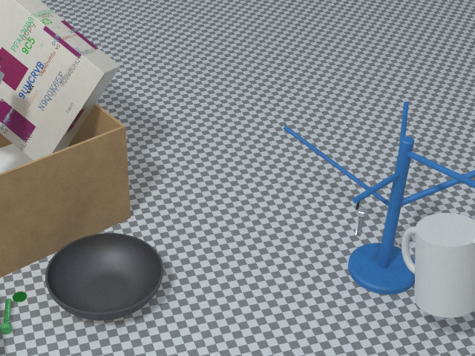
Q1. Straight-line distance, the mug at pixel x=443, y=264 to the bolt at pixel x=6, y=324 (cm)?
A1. About 56.3 cm.

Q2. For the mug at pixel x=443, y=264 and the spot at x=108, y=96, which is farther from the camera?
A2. The spot at x=108, y=96.

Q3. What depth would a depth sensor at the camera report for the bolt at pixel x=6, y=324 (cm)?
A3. About 106.6 cm.

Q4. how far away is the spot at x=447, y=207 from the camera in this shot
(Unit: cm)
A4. About 132.0 cm.

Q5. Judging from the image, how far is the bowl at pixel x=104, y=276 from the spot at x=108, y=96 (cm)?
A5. About 49.7 cm.

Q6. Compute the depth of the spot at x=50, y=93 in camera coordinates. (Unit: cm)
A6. About 116.9 cm.

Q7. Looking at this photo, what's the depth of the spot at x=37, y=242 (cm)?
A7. About 116.7 cm.

